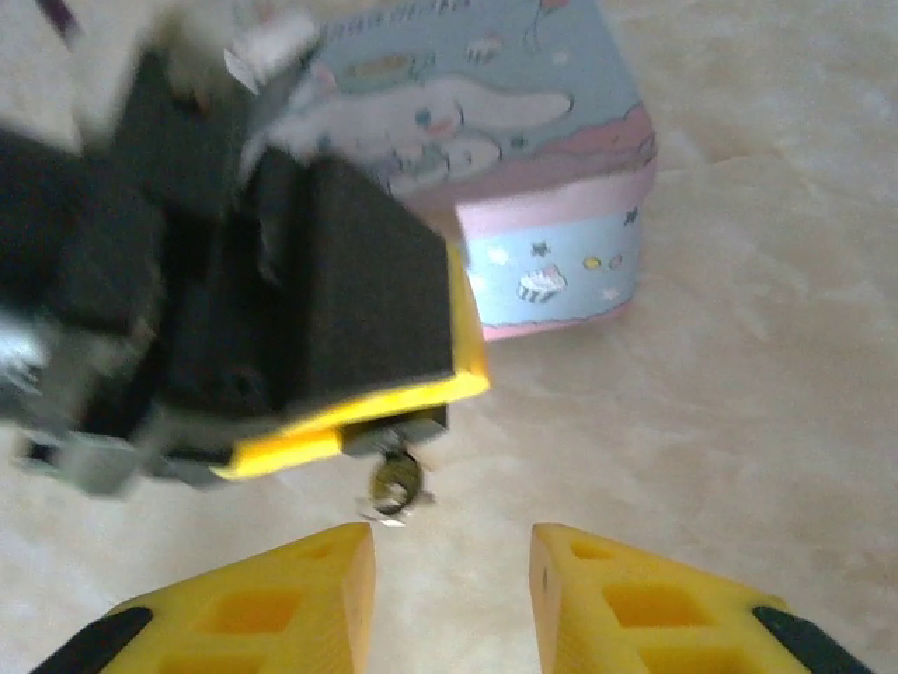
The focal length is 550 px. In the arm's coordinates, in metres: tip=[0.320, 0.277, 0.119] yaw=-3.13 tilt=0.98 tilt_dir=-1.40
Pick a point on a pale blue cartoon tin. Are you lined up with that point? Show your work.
Pale blue cartoon tin: pixel (491, 169)
Where the gripper would land if it went straight down: (532, 591)
Offset right in the image ~ 0.005 m (measured parallel to the ground, though from here the point appears left of the landing spot)
Offset up in the image ~ 0.118 m
Image right, in the arm's axes = (cos(yaw), sin(yaw)) = (cos(-3.13), sin(-3.13)) = (-1.000, -0.012)
Image up, in the arm's axes = (-sin(yaw), cos(yaw)) = (0.012, -1.000)
Move = offset right * image right + offset up * image up = 0.005 * (-1.000, -0.012) + 0.118 * (0.012, -1.000) = (-0.004, -0.118) m
Goal = tip + move = (0.320, 0.277) + (-0.004, -0.118) = (0.316, 0.159) m
Length of the move = sqrt((-0.004)**2 + (-0.118)**2) = 0.118 m
Lined up (within 0.02 m)? 0.118 >= 0.02, so no
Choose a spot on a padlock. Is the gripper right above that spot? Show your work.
Padlock: pixel (396, 482)
Where the gripper would land if it went straight down: (532, 591)
Offset right in the image ~ -0.026 m
Offset up in the image ~ 0.021 m
Image right, in the arm's axes = (cos(yaw), sin(yaw)) = (cos(-3.13), sin(-3.13)) = (-1.000, -0.012)
Image up, in the arm's axes = (-sin(yaw), cos(yaw)) = (0.012, -1.000)
Move = offset right * image right + offset up * image up = -0.026 * (-1.000, -0.012) + 0.021 * (0.012, -1.000) = (0.026, -0.021) m
Goal = tip + move = (0.320, 0.277) + (0.026, -0.021) = (0.346, 0.256) m
Length of the move = sqrt(0.026**2 + (-0.021)**2) = 0.033 m
Lined up (within 0.02 m)? 0.033 >= 0.02, so no
